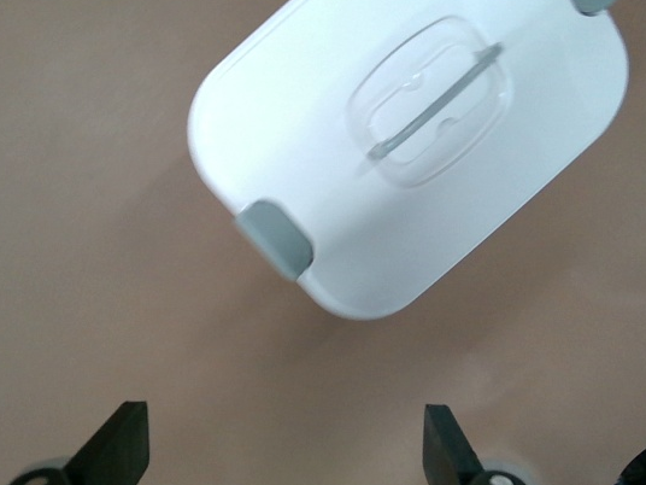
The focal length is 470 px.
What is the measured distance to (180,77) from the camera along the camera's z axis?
1.381 feet

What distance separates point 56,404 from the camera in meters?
0.473

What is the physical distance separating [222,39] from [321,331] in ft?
1.031

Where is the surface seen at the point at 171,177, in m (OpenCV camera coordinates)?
(-0.145, -0.061, 0.443)

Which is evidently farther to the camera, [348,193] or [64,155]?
[64,155]

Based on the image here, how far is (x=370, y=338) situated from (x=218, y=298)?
182mm

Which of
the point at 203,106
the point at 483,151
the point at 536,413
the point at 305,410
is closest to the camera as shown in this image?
the point at 203,106

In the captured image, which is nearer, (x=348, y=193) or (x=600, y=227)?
(x=348, y=193)

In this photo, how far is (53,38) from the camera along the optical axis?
1.303ft

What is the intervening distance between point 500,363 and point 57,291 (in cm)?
52.8

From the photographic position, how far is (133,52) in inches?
16.17

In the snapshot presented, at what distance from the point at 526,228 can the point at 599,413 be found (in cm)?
31.9

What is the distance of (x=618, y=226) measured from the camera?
60.7 cm

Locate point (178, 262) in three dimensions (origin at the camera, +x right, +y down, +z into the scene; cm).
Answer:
(-14.4, 2.0, 46.6)

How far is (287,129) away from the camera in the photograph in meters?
0.335

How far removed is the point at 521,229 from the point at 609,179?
5.31 inches

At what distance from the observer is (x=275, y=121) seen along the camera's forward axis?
33.2 cm

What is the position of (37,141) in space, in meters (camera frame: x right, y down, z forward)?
(-0.256, -0.090, 0.412)

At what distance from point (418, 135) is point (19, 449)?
501 mm

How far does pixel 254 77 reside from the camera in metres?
0.322

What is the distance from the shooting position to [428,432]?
14.4 cm

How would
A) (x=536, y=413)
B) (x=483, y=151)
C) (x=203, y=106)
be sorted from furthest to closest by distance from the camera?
(x=536, y=413) → (x=483, y=151) → (x=203, y=106)

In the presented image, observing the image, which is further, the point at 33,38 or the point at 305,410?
the point at 305,410
